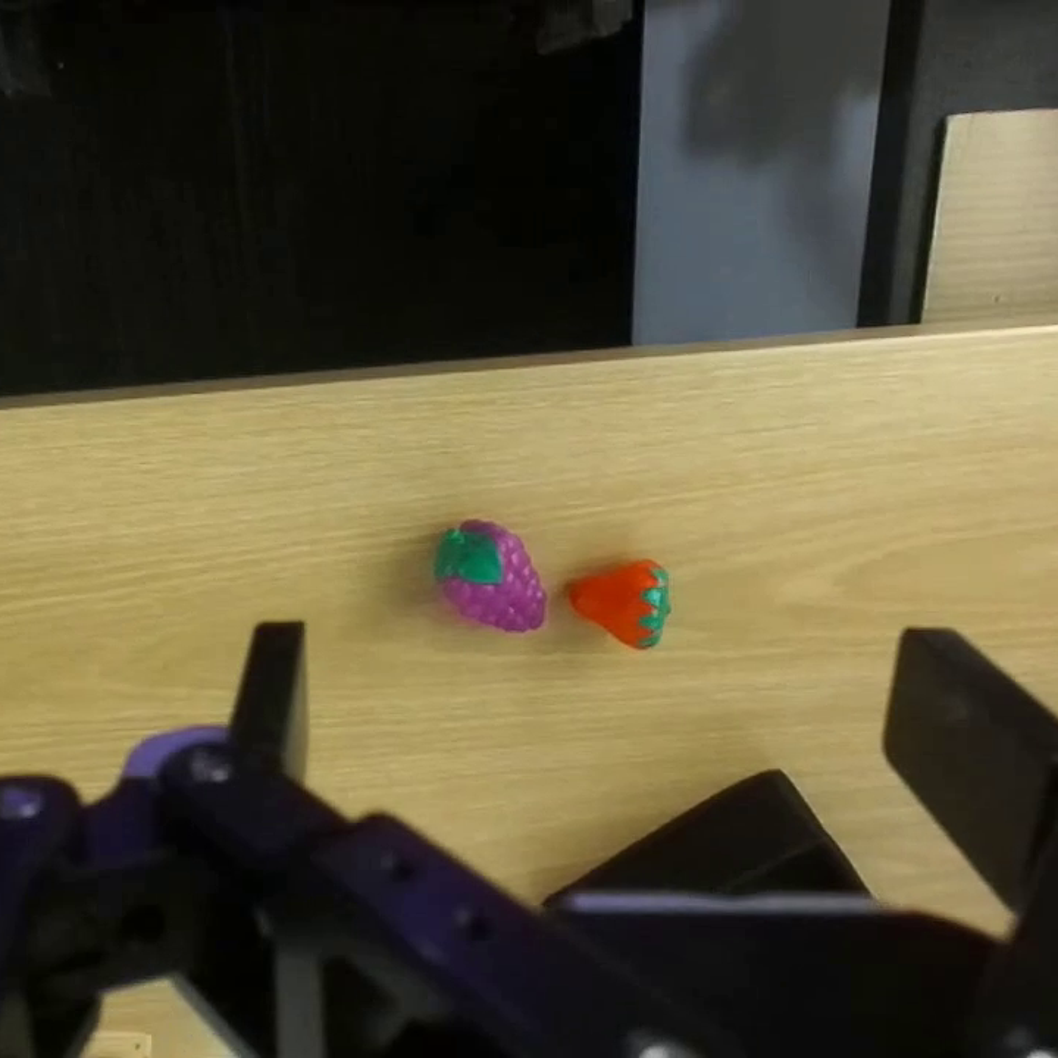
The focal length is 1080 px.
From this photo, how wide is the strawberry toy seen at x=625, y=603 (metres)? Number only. 0.051
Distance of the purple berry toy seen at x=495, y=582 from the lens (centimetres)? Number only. 52.8
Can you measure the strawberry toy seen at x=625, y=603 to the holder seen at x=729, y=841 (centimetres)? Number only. 17.0
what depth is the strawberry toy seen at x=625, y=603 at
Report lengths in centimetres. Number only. 55.4
